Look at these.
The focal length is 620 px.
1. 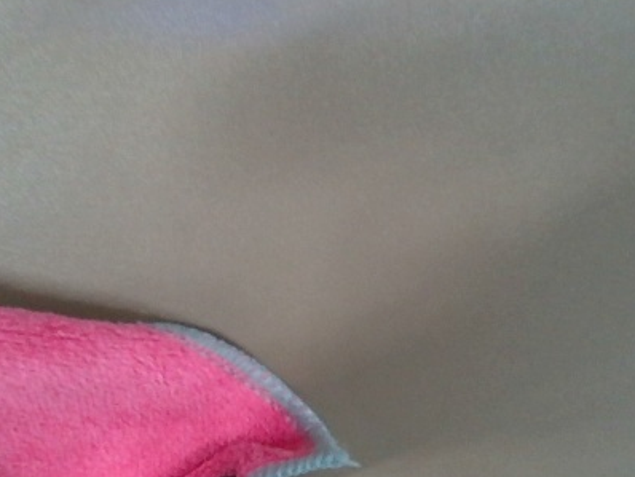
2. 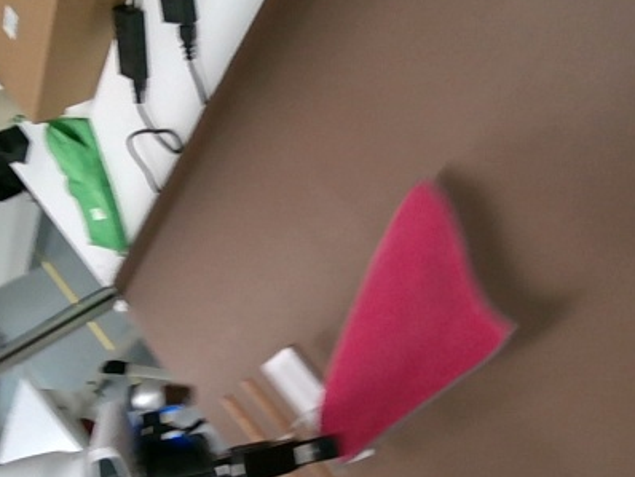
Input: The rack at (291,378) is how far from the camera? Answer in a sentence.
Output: From the lens, the rack at (291,378) is about 110.3 cm away.
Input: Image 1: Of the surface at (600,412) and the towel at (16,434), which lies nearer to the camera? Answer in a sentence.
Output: The surface at (600,412) and the towel at (16,434) differ in depth, and the closer of them is the towel at (16,434).
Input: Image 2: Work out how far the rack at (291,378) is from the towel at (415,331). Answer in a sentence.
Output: As the crow flies, the rack at (291,378) to the towel at (415,331) is 43.9 cm.
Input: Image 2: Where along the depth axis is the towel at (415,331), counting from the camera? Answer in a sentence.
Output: The towel at (415,331) is at a depth of 72.2 cm.
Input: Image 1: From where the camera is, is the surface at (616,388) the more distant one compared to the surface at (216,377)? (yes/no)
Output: Yes.
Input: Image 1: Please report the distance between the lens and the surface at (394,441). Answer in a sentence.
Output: The surface at (394,441) has a depth from the camera of 18.4 cm.
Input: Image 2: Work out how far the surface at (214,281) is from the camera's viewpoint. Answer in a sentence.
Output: Measured from the camera, the surface at (214,281) is 115.3 cm away.
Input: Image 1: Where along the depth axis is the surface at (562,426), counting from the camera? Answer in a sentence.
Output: The surface at (562,426) has a depth from the camera of 18.9 cm.
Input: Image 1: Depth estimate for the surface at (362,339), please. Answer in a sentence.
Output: The surface at (362,339) is at a depth of 17.6 cm.
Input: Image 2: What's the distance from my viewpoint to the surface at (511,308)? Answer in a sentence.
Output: The surface at (511,308) is at a depth of 76.4 cm.
